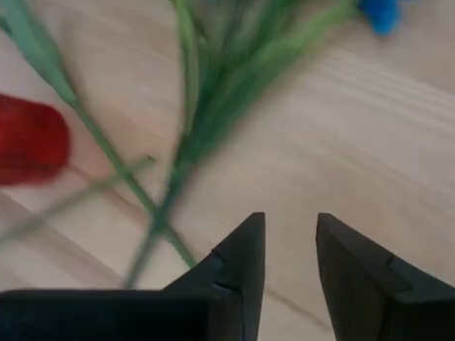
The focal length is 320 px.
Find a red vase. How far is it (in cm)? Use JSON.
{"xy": [8, 131], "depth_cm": 17.7}
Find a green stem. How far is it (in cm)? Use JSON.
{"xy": [29, 225], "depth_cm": 22.2}
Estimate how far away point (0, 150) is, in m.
0.173
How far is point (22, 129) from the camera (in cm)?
18.5
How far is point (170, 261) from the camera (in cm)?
19.7
